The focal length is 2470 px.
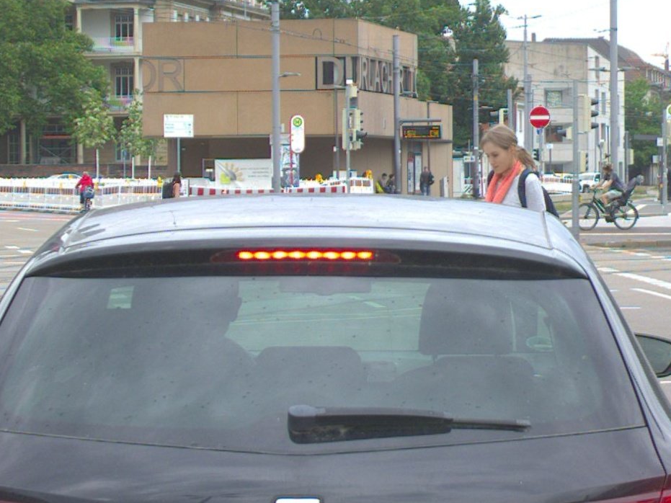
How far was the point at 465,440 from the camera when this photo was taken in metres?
4.38

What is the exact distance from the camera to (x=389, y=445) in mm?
4310

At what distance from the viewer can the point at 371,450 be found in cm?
427

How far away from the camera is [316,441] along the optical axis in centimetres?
429

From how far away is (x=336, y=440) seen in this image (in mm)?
4256

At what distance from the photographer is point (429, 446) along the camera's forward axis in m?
4.33

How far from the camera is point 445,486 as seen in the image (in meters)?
4.29
